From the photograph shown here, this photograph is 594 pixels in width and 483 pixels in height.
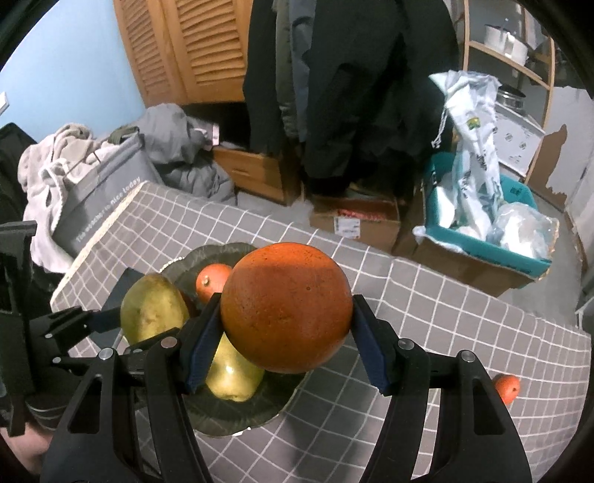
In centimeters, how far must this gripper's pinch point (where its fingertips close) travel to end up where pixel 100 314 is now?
16.5

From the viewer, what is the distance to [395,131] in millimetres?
438

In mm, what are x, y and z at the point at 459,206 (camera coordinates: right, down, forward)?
(368, -72, 386)

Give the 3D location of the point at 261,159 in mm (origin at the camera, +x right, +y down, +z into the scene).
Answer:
(-89, -277, 754)

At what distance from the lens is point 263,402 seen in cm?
20.8

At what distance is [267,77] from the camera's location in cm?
42.6

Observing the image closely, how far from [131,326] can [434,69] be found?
58.9 cm

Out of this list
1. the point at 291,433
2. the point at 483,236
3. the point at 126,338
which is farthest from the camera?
the point at 483,236

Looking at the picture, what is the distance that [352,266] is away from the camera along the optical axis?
0.29 metres

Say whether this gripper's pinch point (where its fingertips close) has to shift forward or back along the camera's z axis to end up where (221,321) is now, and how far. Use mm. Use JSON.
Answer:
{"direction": "back", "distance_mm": 29}

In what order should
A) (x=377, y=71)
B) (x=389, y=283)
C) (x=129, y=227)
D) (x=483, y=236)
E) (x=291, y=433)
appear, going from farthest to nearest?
(x=129, y=227)
(x=483, y=236)
(x=377, y=71)
(x=389, y=283)
(x=291, y=433)

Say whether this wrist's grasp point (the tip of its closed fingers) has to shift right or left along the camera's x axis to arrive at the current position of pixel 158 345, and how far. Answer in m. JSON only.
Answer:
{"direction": "left", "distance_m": 0.049}

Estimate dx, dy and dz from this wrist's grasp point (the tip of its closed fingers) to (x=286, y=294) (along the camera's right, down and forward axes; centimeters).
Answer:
(-0.2, -1.5, -4.0)

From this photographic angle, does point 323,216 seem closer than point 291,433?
No

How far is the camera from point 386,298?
0.25 m

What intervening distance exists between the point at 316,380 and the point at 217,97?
79.3 cm

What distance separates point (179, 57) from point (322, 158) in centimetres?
64.3

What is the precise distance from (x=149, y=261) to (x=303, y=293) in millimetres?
375

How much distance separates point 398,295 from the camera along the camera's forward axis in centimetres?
25.4

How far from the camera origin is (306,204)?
89.0cm

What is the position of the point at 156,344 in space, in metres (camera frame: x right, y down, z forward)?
(-0.049, 0.039, 0.069)

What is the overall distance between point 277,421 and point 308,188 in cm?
68.7

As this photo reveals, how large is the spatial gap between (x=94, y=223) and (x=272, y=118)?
0.51 metres

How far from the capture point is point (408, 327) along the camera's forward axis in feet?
0.77

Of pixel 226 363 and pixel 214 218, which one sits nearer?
pixel 226 363

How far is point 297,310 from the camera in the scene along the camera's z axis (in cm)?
8.7
